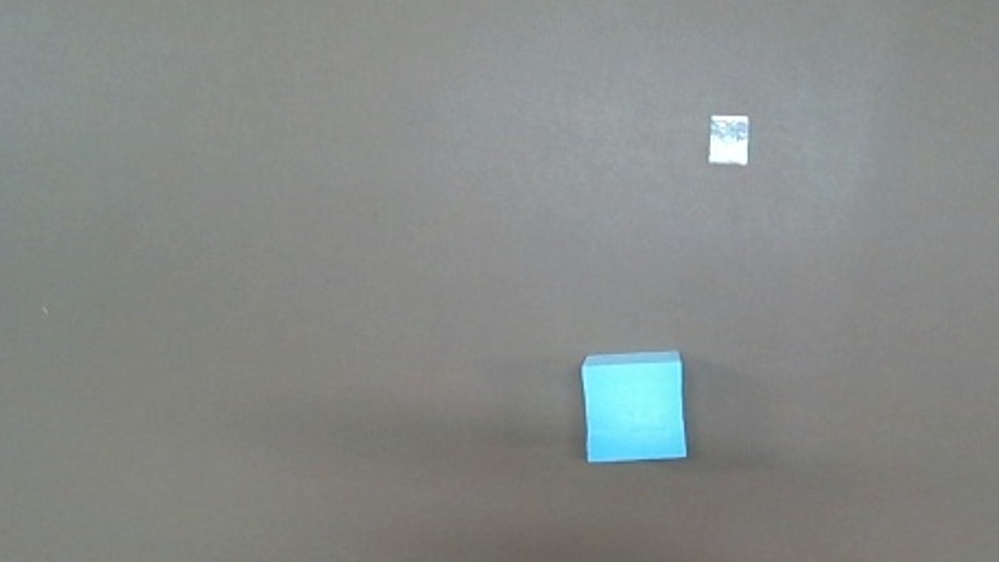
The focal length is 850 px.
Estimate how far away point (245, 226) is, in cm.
56.2
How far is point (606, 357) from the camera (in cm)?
56.5
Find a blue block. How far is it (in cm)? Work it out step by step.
Pixel: (637, 407)
Edges: (631, 352), (637, 459)
Size in the image = √((637 - 631)² + (459 - 352)²) = 107 px
Actual size ≈ 6.7 cm
Depth = focal length × actual size / size in the image = 850 × 6.7 / 107 = 53.2 cm
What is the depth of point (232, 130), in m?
0.55
